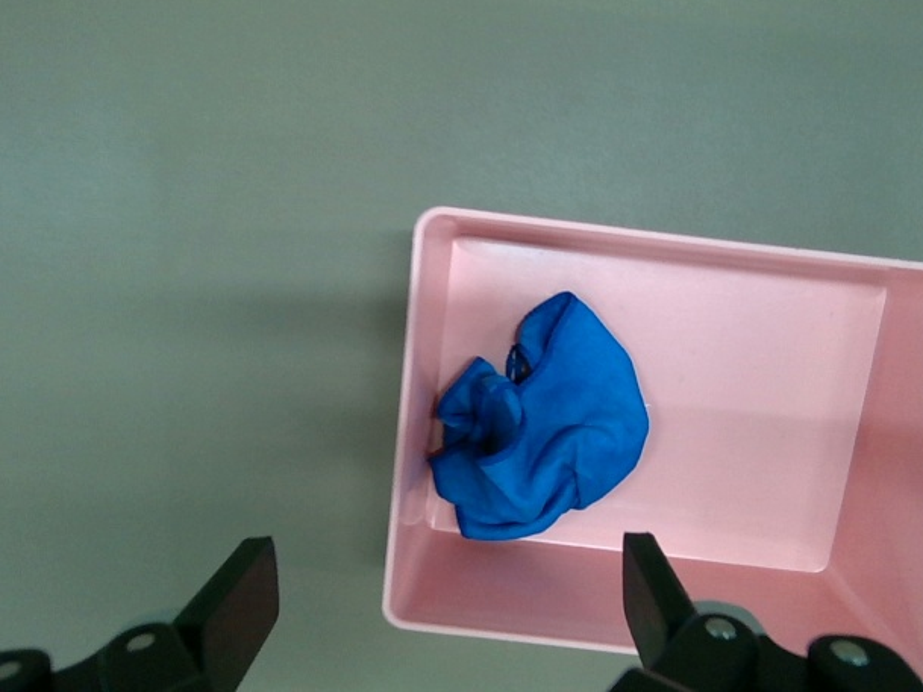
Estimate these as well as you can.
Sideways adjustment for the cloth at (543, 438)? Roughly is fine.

5cm right.

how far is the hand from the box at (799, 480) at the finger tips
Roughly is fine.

35cm.

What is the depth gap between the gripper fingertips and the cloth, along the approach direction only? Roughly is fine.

23cm.

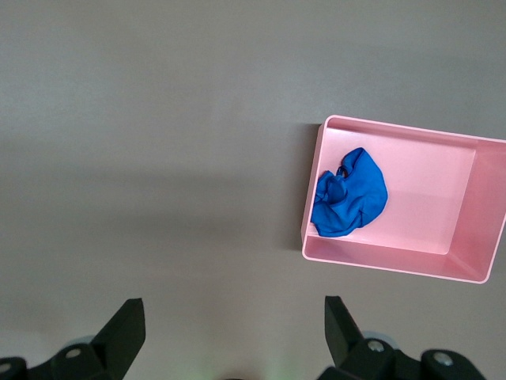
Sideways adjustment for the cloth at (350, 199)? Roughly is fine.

19cm right.

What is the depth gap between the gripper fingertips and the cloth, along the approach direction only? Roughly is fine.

41cm.

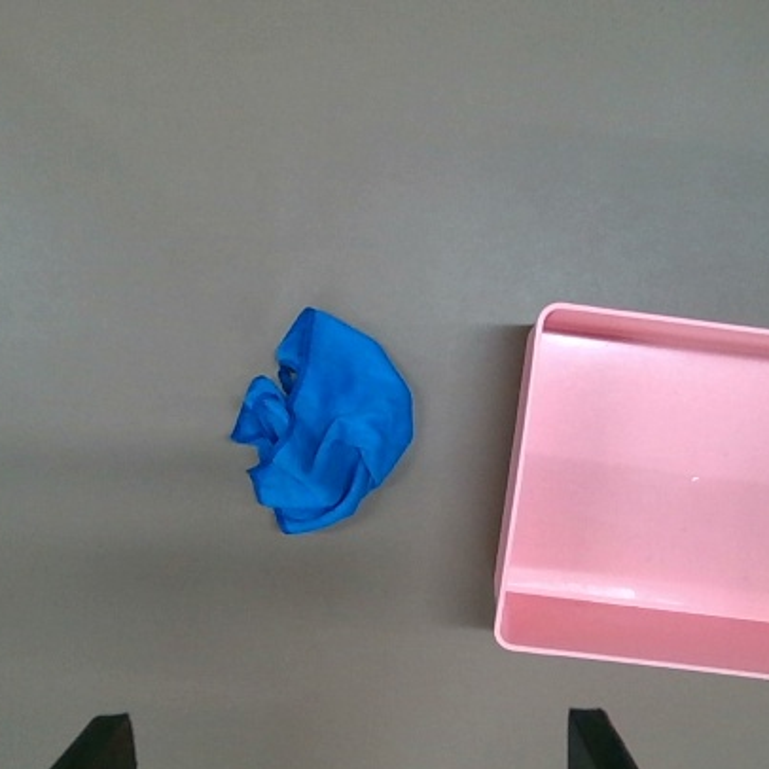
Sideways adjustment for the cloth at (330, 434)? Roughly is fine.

4cm left.

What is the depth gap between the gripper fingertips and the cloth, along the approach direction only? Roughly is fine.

42cm.

